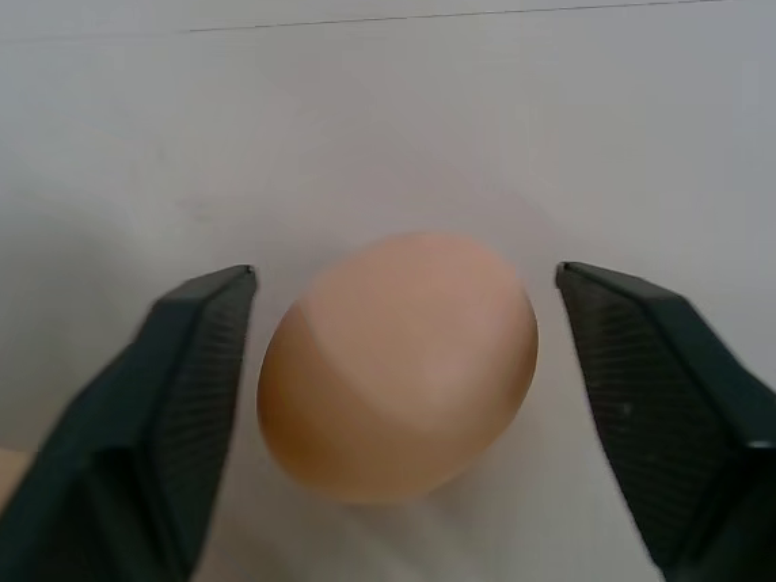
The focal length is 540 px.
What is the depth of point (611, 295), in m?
0.082
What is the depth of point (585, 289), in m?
0.091
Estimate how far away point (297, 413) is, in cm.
8.2
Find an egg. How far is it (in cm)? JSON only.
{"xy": [399, 368], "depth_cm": 8.0}
